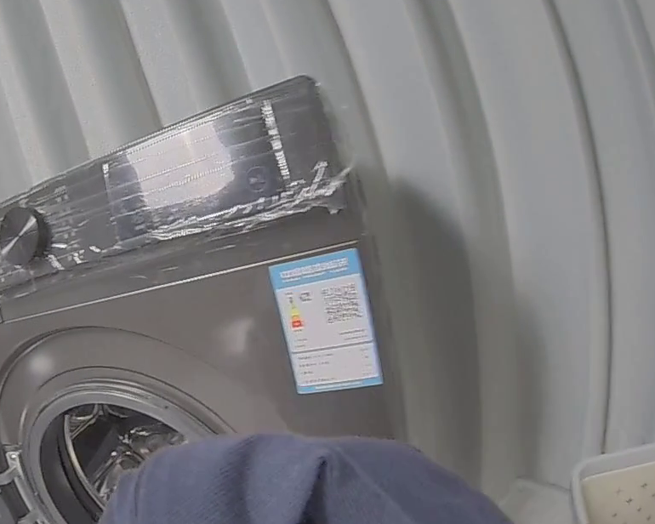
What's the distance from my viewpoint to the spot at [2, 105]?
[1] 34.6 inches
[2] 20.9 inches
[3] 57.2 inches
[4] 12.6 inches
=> 1
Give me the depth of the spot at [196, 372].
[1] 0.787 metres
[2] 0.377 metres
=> 2
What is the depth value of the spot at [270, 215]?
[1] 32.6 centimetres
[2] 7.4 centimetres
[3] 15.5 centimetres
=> 1
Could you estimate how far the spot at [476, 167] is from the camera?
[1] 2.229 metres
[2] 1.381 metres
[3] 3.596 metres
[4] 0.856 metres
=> 4
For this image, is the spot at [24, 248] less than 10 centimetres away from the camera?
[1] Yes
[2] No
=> 2
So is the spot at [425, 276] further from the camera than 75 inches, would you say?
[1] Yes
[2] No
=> 2
